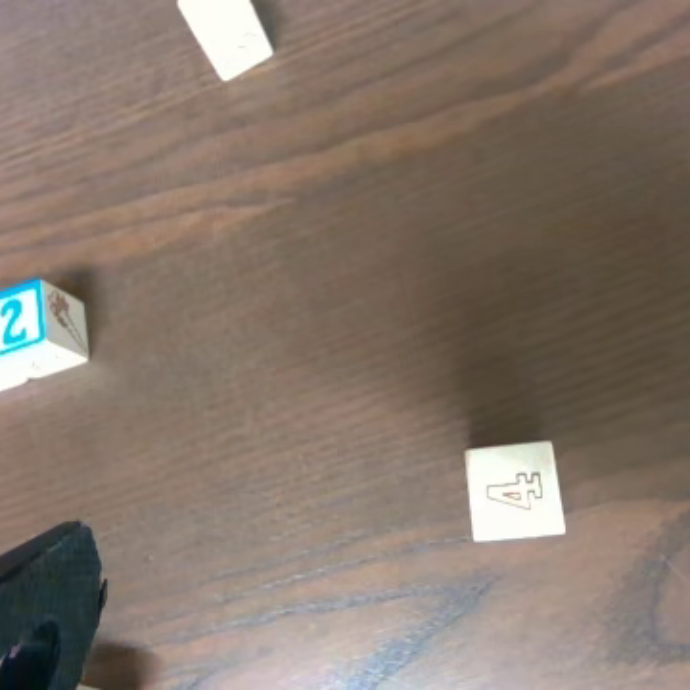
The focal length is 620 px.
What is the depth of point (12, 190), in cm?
31.6
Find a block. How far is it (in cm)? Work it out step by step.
Position in the image: (510, 470)
Endpoints: (510, 445), (519, 536)
Apparent span = √((519 − 510)² + (536 − 445)²) = 91 px
Actual span ≈ 2.9 cm
Depth = focal length × actual span / apparent span = 620 × 2.9 / 91 = 19.8 cm
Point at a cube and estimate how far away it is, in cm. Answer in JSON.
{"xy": [0, 342], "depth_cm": 25.4}
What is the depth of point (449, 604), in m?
0.225
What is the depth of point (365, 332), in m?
0.262
